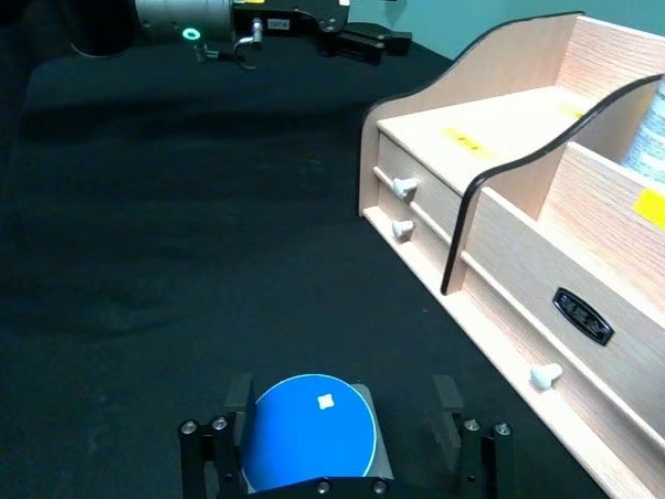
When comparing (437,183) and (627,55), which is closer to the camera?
(437,183)

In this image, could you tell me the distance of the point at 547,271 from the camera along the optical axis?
209mm

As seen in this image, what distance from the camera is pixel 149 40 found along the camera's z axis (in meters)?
0.369

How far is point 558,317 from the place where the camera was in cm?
21.2

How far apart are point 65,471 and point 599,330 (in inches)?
10.23

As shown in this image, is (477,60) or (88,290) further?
(477,60)

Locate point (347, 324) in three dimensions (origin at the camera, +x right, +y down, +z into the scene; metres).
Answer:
(0.009, 0.048, 0.281)

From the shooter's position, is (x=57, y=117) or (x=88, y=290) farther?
(x=57, y=117)

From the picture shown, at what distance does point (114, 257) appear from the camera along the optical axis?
326 millimetres

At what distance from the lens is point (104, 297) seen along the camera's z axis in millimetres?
296

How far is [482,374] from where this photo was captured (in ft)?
0.832

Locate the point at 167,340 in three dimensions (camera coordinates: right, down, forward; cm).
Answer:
(-10.4, 5.7, 26.9)

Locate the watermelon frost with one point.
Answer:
[308,428]

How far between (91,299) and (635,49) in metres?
0.416

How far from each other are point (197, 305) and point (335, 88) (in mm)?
395

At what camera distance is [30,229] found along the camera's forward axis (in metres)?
0.352

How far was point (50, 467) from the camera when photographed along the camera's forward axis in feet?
0.690

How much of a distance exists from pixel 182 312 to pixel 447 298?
0.176 meters
